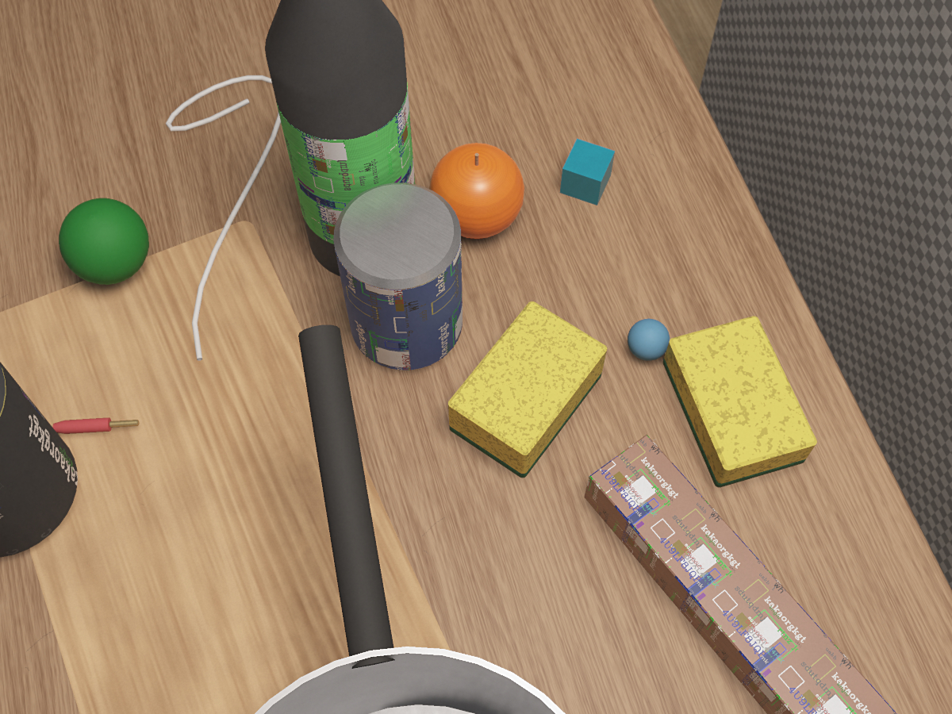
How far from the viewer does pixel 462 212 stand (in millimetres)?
750

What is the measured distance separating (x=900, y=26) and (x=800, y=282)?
1.123ft

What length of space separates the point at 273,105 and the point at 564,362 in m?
0.312

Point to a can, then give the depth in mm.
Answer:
(401, 274), 650 mm

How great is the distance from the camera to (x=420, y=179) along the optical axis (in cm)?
81.5

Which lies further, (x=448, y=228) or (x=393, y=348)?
(x=393, y=348)

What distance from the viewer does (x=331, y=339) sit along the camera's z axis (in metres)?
0.593

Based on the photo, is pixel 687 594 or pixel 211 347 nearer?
pixel 687 594

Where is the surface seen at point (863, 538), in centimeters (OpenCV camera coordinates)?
(23.4, 10.9, 69.3)

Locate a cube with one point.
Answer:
(586, 171)

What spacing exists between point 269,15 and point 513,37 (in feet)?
0.622

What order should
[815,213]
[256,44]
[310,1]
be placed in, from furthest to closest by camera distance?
[815,213]
[256,44]
[310,1]

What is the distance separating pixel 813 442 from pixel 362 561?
0.957ft

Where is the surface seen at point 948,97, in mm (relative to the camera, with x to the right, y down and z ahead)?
(348, -192, 847)

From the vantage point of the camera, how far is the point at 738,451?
0.685m

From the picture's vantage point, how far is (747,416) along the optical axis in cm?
69.5

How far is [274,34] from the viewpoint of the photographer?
0.611 m

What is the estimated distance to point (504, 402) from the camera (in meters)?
0.691

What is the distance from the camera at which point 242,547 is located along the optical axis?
2.262 feet
